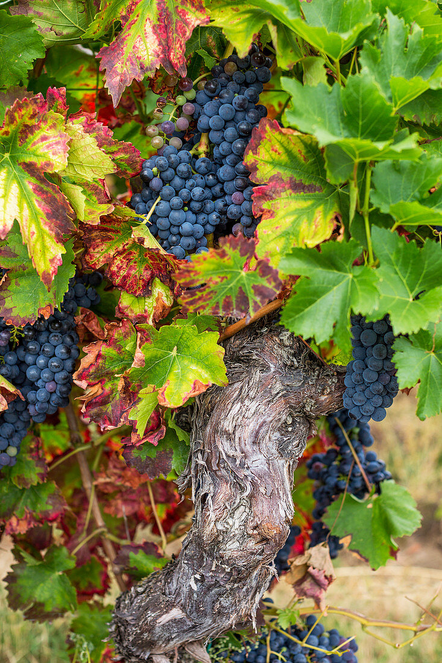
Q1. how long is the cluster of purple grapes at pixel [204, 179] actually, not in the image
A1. about 0.213 m

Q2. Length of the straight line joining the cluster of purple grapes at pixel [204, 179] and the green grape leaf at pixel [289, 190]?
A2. about 0.102 m

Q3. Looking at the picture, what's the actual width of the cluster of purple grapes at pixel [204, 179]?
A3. about 0.104 m

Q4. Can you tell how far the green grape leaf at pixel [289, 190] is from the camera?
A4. about 0.660 m

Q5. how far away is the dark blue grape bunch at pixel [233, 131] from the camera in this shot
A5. about 0.703 m

